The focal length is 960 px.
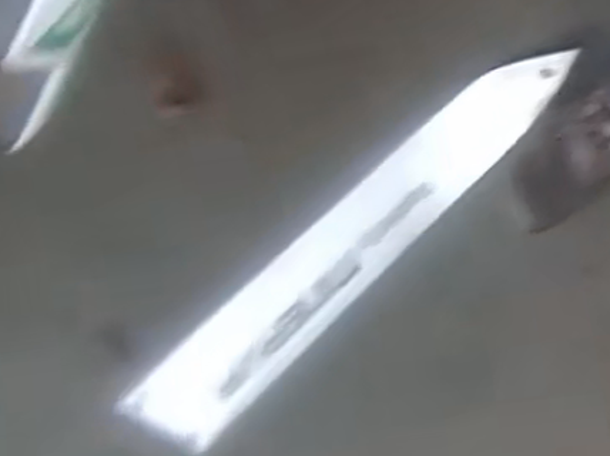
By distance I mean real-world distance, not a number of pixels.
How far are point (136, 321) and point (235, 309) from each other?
134 millimetres

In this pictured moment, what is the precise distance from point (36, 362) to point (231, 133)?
1.237 ft

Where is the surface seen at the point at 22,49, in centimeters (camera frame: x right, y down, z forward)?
(-20.8, -13.1, 71.1)

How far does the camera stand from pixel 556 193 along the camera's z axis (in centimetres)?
113.7

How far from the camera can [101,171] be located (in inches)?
48.47

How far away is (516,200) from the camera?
114.5 centimetres

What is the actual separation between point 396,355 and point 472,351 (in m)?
0.093

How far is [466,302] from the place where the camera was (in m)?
1.174

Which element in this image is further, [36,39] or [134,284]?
[134,284]

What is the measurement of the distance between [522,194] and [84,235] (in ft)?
1.808

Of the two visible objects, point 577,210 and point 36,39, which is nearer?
point 36,39

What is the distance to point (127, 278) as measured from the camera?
1.249 metres

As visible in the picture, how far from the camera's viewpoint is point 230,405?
1158 mm

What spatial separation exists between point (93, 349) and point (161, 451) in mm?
151

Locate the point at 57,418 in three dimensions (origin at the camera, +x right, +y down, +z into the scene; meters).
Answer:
(-0.292, 0.224, 1.161)

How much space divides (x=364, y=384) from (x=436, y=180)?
0.266 metres

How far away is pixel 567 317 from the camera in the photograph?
1.165 metres

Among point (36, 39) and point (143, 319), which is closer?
point (36, 39)

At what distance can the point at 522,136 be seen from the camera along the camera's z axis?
114.4 centimetres

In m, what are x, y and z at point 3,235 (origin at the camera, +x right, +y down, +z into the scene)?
(-0.368, 0.009, 1.193)

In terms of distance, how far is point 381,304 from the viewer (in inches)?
46.17
